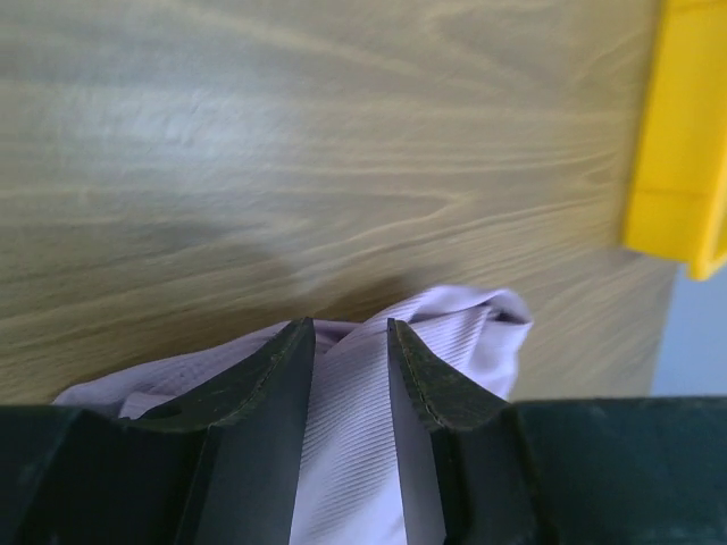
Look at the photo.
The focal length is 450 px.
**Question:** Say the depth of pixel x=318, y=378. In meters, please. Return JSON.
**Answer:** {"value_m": 0.160}

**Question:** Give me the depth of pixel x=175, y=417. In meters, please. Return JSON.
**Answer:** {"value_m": 0.069}

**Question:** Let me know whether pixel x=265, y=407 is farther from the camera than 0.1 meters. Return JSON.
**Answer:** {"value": false}

